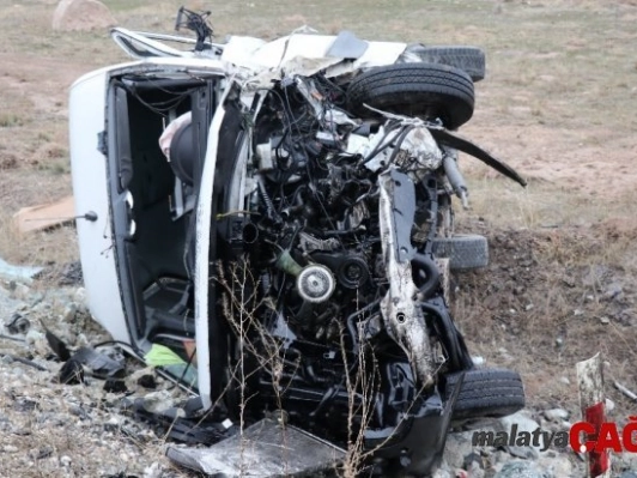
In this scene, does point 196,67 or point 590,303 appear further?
point 590,303

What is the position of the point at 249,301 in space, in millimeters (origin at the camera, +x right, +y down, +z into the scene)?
(-340, 308, 4960)

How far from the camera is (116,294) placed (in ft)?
19.0

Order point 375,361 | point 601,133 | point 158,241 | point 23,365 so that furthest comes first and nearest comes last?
point 601,133
point 158,241
point 23,365
point 375,361

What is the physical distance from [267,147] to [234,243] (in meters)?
0.62

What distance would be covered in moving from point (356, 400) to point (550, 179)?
7.49m

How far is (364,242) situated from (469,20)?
2120cm

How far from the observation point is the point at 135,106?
21.3ft

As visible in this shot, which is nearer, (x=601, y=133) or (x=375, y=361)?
(x=375, y=361)

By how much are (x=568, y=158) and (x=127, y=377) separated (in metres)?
8.27

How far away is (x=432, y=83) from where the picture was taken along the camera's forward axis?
576 cm

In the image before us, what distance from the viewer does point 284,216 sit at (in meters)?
5.22

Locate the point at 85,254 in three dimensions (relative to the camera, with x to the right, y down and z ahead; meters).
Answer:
(-1.41, 0.09, 6.08)

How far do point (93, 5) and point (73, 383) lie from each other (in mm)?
21920

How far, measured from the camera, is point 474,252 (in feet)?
21.5

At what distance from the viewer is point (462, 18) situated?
84.2 feet

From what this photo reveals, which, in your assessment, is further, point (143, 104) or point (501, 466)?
point (143, 104)

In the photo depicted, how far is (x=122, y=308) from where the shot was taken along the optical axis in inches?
228

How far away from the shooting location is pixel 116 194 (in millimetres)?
5792

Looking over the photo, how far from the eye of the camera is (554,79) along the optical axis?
1784cm

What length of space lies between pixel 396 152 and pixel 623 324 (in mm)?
2541

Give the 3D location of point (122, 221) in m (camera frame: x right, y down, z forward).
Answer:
(-1.13, -0.10, 5.77)

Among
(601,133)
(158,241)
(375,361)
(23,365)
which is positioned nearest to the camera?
(375,361)
